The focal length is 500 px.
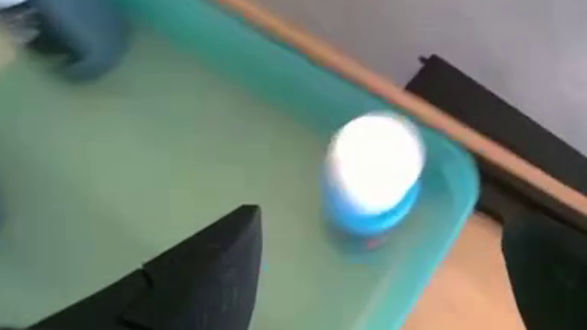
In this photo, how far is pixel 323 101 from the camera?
23.2 centimetres

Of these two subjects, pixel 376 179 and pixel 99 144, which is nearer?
pixel 376 179

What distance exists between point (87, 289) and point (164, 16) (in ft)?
0.45

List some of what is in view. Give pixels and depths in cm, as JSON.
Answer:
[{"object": "white cap", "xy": [374, 175], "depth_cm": 15.3}]

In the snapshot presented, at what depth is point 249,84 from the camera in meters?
0.27

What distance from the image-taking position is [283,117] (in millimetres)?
263

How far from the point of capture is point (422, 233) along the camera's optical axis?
237mm

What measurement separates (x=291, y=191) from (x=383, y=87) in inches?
2.73

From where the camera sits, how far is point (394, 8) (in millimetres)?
1254

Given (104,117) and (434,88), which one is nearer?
(104,117)

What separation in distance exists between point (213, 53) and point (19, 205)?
0.398 ft

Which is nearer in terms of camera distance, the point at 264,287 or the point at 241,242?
the point at 241,242

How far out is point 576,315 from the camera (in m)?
0.08

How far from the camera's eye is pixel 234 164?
0.844 ft

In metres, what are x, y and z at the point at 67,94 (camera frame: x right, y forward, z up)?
(-0.120, 0.276, 0.038)

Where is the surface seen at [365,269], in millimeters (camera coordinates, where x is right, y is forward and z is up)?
(34, 237, -49)

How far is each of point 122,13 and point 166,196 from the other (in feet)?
0.34

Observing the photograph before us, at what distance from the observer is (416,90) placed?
65.2cm
